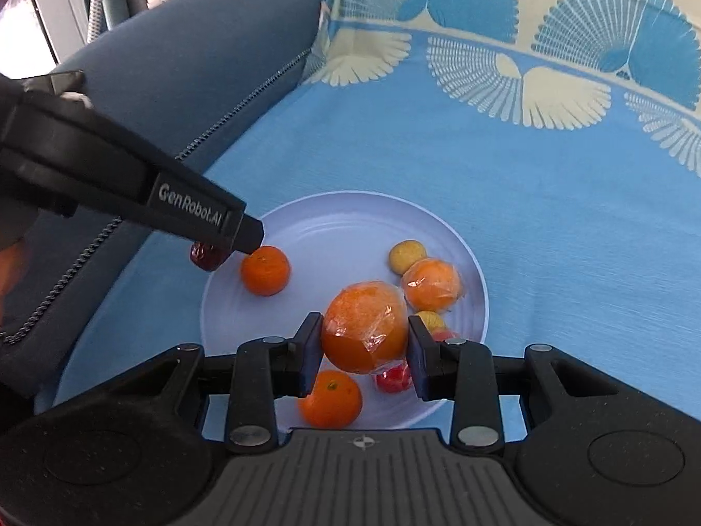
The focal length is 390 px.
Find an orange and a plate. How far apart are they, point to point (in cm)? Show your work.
Orange: pixel (364, 321), depth ~ 12.6 cm
Plate: pixel (338, 239), depth ~ 31.5 cm
Offset across the image ~ 3.2 cm
Depth offset = 31.5 - 12.6 = 18.9 cm
Total distance = sqrt(offset across the image**2 + depth offset**2) = sqrt(3.2**2 + 18.9**2) = 19.2 cm
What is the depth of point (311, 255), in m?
0.307
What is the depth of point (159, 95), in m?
0.315
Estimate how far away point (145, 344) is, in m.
0.258
